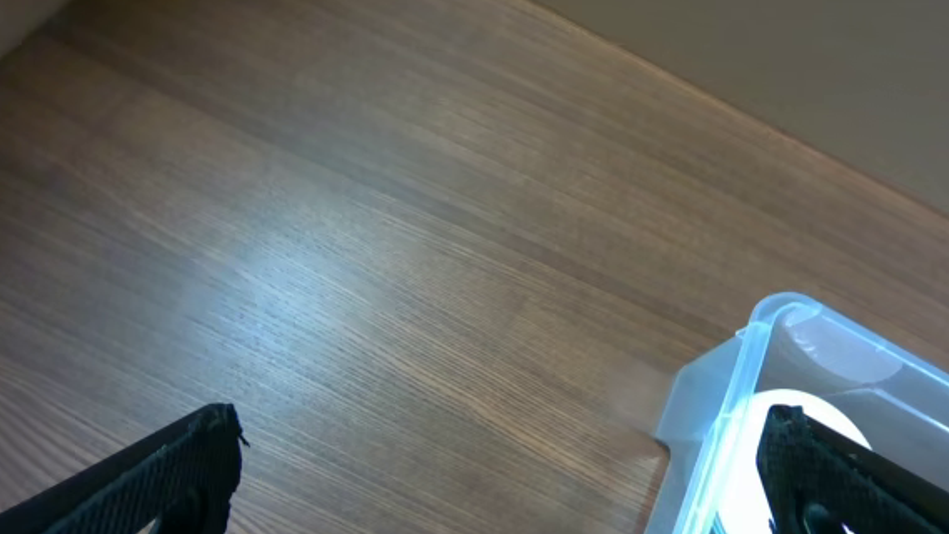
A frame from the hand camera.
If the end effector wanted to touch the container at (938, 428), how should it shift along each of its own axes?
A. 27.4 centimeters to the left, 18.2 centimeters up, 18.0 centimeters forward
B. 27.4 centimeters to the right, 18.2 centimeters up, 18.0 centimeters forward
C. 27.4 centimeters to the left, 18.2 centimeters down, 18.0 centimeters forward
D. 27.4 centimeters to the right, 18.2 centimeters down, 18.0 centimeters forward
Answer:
D.
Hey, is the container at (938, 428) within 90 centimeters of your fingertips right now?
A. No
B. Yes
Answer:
B.
